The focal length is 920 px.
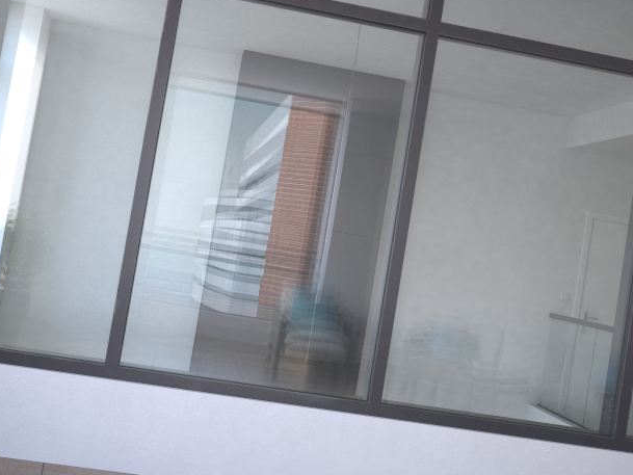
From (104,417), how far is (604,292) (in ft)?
8.08

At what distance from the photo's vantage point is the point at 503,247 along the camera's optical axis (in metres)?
4.49

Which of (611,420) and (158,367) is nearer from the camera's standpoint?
(158,367)

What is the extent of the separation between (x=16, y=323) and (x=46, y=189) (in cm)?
62

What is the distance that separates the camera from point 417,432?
4.36m

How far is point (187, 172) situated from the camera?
4.27 meters

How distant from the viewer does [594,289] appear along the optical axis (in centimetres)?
456

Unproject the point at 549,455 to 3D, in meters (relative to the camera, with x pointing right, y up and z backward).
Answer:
(1.11, -1.04, -4.46)

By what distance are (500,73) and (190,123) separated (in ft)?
5.00

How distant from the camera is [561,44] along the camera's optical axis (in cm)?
453

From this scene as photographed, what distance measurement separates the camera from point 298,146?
4349 mm

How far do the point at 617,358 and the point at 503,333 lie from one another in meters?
0.60

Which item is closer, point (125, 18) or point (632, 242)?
point (125, 18)

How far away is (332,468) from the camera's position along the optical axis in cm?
431

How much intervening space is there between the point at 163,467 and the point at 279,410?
1.89 feet

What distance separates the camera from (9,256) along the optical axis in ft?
13.6

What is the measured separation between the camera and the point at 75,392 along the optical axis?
4.14m

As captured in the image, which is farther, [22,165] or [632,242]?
[632,242]

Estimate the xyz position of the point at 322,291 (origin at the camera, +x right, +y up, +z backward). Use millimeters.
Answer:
(29, -254, -4363)

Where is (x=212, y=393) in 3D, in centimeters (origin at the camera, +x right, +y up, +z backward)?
(-48, -72, -426)

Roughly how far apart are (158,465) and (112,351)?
0.55m
